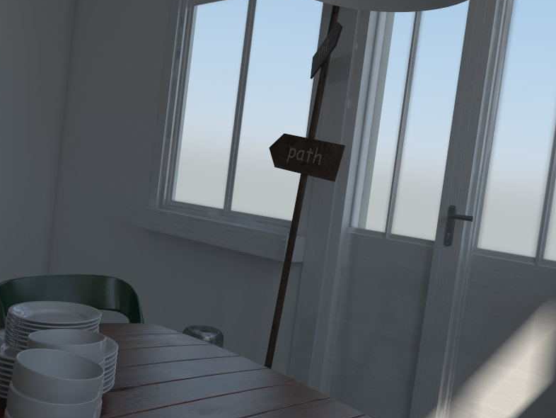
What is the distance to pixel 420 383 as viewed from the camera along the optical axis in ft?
9.02

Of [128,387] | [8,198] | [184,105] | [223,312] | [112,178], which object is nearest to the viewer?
[128,387]

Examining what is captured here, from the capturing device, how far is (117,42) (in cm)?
475

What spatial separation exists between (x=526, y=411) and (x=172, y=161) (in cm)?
268

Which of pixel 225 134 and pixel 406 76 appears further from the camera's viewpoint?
pixel 225 134

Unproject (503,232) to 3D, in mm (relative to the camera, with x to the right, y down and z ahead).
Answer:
(933, 99, 2622)

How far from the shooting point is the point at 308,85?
3.44 meters

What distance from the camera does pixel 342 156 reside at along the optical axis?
2946mm

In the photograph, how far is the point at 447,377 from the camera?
270 centimetres

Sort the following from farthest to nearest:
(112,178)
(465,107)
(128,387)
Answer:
(112,178) > (465,107) > (128,387)

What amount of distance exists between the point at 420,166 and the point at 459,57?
506 millimetres

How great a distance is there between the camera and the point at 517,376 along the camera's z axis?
252 cm

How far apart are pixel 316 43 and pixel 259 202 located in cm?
93

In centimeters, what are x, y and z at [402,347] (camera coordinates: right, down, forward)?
(58, 64, 289)

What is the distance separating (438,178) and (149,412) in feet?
6.17

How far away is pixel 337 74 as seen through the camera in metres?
3.20

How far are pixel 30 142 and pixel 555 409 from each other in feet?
14.2

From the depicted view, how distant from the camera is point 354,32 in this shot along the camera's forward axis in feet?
10.3

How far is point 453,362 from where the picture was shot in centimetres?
271

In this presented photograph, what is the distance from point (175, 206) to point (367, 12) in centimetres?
182

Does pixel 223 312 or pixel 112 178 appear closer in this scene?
pixel 223 312

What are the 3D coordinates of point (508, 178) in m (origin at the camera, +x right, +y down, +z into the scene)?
(0.95, -0.12, 2.62)

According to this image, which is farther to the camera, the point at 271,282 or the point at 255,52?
the point at 255,52
